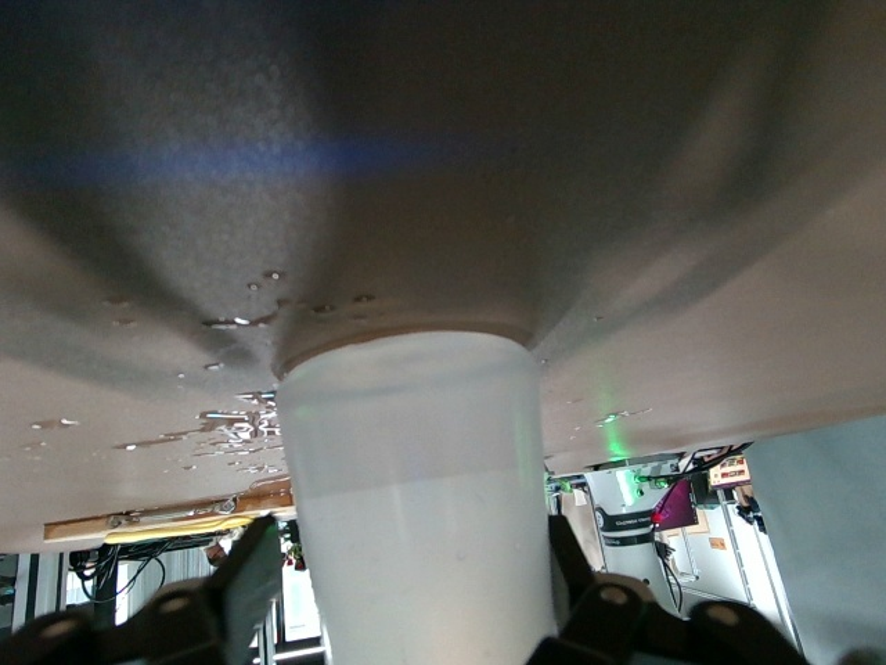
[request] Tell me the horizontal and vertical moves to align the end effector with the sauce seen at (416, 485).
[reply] Slide 0.004 metres to the right and 0.033 metres up.
